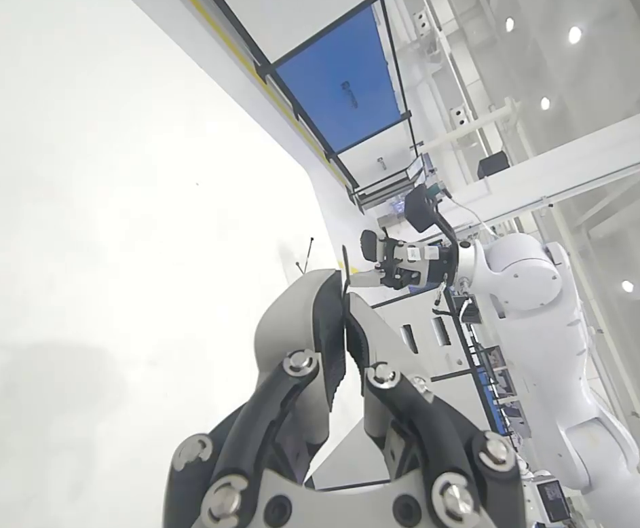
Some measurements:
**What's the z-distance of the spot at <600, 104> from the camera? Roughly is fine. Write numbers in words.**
Two hundred seventy-five centimetres

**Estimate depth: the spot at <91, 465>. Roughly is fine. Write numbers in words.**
Eighteen centimetres

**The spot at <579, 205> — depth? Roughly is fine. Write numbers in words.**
Three hundred forty-six centimetres

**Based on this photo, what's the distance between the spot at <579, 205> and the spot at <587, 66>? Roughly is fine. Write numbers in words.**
One hundred forty-seven centimetres

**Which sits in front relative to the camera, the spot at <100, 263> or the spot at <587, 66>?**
The spot at <100, 263>

